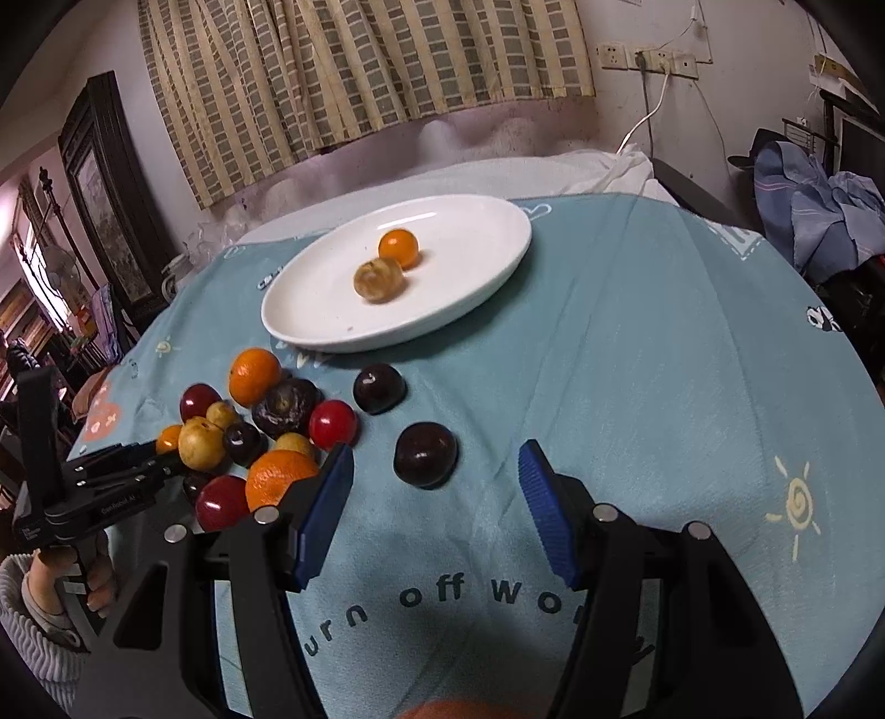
**Question:** Looking at the picture, what's the actual width of the dark plum near (x=425, y=454)? Answer in centimetres. Digits only.
**Answer:** 3.0

**Question:** Looking at this photo, what's the depth of the dark plum near (x=425, y=454)? Answer in centimetres. Digits only.
**Answer:** 15.1

